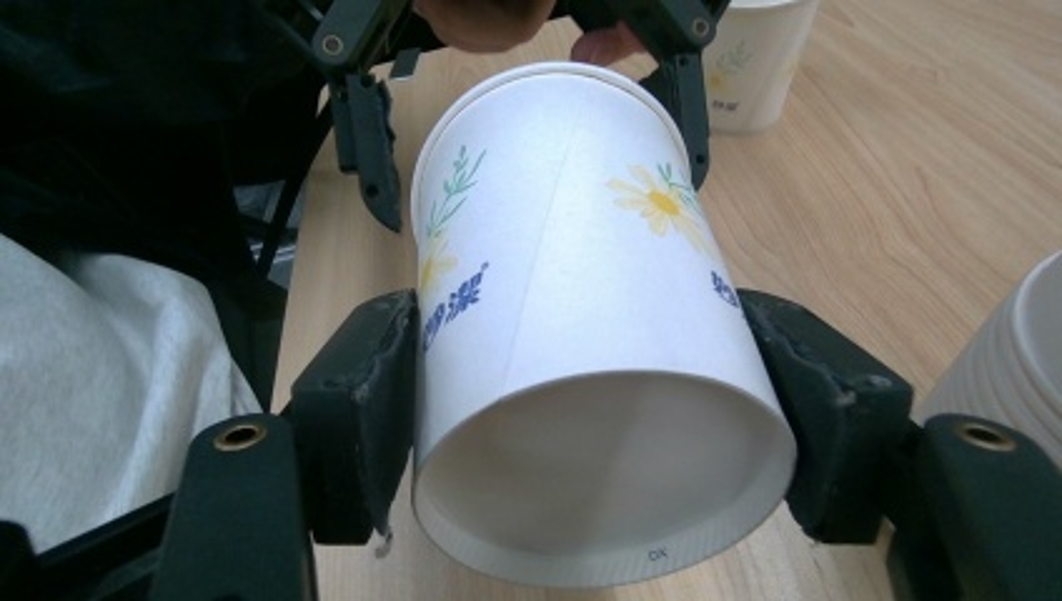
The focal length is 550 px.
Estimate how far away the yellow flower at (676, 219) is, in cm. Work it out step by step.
Physical size ≈ 1.8 cm
Opposite edges: (626, 180), (713, 248)
Apparent size = √((713 - 626)² + (248 - 180)²) = 110 px
Depth = focal length · physical size / apparent size = 550 · 1.8 / 110 = 9.0 cm
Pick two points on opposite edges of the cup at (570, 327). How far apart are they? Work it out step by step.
Physical size ≈ 4.8 cm
Opposite edges: (419, 384), (724, 271)
Apparent size = √((724 - 419)² + (384 - 271)²) = 325 px
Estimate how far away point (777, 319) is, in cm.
8.2
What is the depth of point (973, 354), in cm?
14.1
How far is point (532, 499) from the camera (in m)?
0.08
